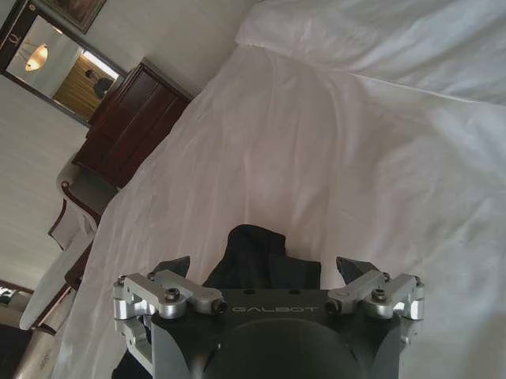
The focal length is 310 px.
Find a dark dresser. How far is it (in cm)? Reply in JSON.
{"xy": [135, 118], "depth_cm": 287.5}
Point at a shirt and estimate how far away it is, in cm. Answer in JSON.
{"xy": [265, 256], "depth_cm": 46.1}
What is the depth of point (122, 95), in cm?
276.1
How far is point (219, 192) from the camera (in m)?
0.706
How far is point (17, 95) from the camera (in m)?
2.940
